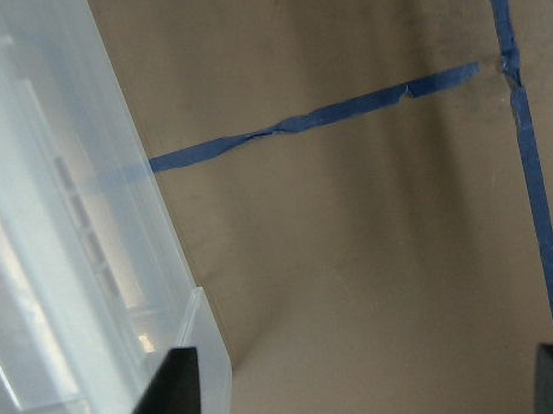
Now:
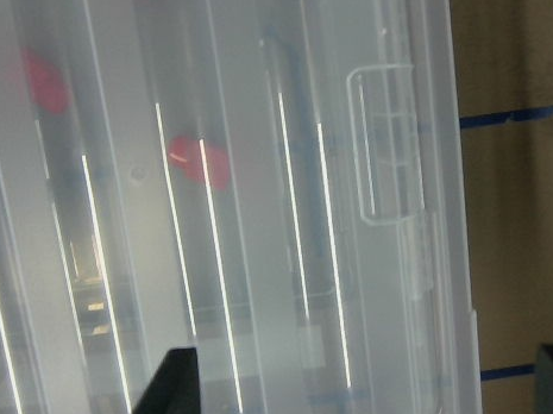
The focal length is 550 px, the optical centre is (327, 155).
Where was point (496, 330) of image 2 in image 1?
[436, 392]
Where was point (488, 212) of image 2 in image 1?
[395, 237]
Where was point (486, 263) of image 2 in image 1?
[406, 308]
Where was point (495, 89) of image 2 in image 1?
[372, 53]
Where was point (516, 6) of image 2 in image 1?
out of view
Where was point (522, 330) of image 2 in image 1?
[474, 387]
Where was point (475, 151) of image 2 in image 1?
[358, 153]
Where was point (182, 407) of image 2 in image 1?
on the gripper
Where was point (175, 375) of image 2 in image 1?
on the gripper
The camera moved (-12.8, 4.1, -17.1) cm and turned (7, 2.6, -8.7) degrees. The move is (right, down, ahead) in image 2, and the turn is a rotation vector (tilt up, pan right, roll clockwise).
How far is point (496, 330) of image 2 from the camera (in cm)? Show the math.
Same point in image 1: (436, 392)
Lens distortion: small
Without the rotation = (436, 392) rotated by (-7, -2.6, 8.7) degrees = (372, 487)
Parallax in y = 487 - 330 = 157 px
Pixels from centre = 487 - 155 = 332 px
Depth = (focal length * move down - pixels from centre * move ahead) / parallax = (550 * 4.1 - 332 * (-17.1)) / 157 = (2255 - (-5677.2)) / 157 = 7932.2 / 157 = 50.5 cm
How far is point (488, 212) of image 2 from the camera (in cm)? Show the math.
Same point in image 1: (395, 237)
Lens distortion: small
Without the rotation = (395, 237) rotated by (-7, -2.6, 8.7) degrees = (353, 314)
Parallax in x = 353 - 488 = -135 px
Pixels from centre = 353 - 327 = 26 px
Depth = (focal length * move right - pixels from centre * move ahead) / parallax = (550 * (-12.8) - 26 * (-17.1)) / (-135) = (-7040 - (-444.6)) / (-135) = -6595.4 / (-135) = 48.9 cm
